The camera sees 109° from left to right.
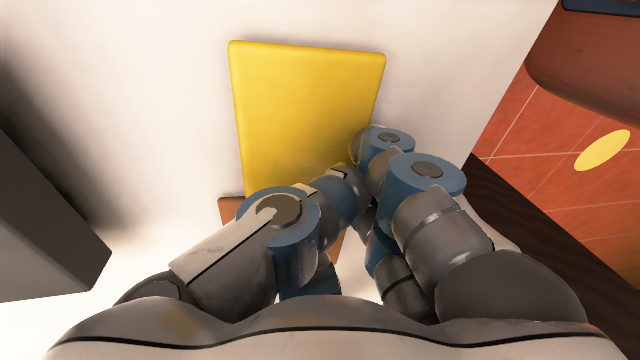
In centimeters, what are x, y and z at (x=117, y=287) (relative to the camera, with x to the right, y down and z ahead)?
(-14.4, 7.6, 16.3)

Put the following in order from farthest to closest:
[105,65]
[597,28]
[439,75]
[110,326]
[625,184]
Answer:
[625,184] → [597,28] → [439,75] → [105,65] → [110,326]

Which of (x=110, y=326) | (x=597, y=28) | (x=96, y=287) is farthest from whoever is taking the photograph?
(x=597, y=28)

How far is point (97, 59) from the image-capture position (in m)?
0.078

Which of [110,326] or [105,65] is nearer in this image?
[110,326]

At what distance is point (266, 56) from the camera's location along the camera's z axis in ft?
0.263

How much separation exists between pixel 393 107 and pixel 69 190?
6.21 inches

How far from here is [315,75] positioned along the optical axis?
8.8 cm

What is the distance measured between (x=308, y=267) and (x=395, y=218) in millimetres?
32

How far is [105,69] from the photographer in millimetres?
81

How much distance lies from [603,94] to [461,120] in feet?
0.703

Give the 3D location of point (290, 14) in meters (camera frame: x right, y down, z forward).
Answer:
(-0.010, -0.057, 0.080)

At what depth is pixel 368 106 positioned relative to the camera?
10.1 cm

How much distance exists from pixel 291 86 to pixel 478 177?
0.497 metres

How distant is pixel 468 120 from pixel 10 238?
198 millimetres

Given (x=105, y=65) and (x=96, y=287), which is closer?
(x=105, y=65)

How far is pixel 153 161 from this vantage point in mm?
106

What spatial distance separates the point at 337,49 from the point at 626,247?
14.728 feet

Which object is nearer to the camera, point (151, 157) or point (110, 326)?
point (110, 326)

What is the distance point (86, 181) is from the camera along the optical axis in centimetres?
10.7

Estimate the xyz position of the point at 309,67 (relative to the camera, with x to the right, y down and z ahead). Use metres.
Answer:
(-0.004, -0.042, 0.086)

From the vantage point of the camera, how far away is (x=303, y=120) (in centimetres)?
9.9

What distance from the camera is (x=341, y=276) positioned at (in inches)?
8.43
